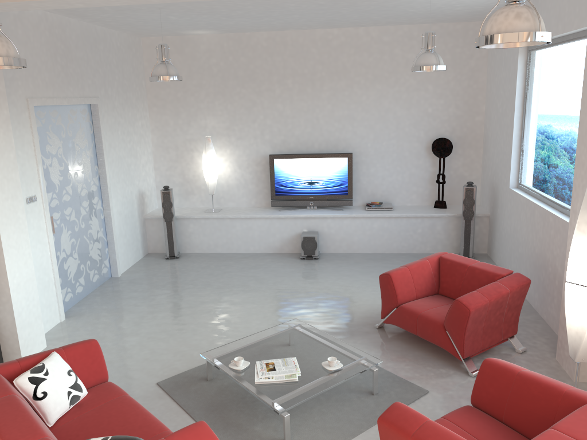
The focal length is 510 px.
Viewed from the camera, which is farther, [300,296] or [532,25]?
[300,296]

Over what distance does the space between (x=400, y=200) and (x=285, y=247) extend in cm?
208

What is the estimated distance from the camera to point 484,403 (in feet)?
11.2

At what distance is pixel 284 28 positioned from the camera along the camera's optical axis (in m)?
7.85

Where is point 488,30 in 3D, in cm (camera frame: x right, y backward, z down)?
(102, -267, -100)

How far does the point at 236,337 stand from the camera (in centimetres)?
542

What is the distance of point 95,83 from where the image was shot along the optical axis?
6812 millimetres

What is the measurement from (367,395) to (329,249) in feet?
13.3

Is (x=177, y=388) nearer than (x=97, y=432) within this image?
No

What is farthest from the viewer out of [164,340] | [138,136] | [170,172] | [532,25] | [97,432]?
[170,172]

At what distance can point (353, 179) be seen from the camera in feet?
27.9

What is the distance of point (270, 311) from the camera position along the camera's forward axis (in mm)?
6057

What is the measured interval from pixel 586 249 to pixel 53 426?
12.9 feet

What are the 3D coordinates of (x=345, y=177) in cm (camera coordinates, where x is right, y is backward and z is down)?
(85, -826, -69)

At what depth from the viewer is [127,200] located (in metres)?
7.77

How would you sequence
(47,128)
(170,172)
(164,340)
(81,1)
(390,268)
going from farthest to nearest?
(170,172)
(390,268)
(47,128)
(164,340)
(81,1)

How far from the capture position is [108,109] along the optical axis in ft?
23.5

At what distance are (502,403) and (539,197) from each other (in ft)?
11.2

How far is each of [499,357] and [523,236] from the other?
2.00 meters

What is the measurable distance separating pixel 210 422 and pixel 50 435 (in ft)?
4.65

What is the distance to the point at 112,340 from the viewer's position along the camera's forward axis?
5445 millimetres

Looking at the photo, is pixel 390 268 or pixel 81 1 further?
pixel 390 268

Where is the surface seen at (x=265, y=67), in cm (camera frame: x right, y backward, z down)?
(-46, -822, -246)
